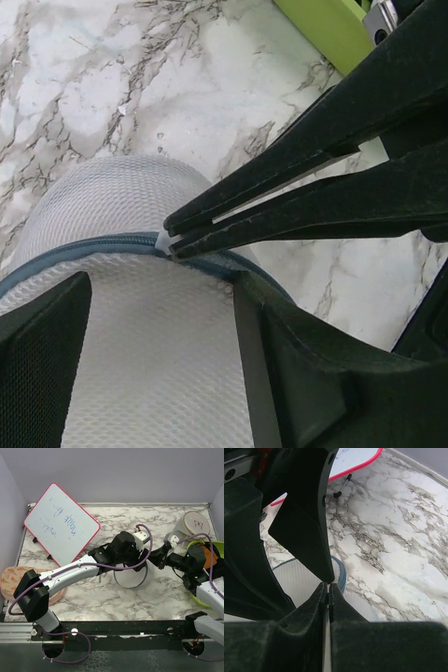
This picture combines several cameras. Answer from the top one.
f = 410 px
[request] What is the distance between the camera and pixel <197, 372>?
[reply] Maybe 158 mm.
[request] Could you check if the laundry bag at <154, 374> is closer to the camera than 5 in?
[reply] no
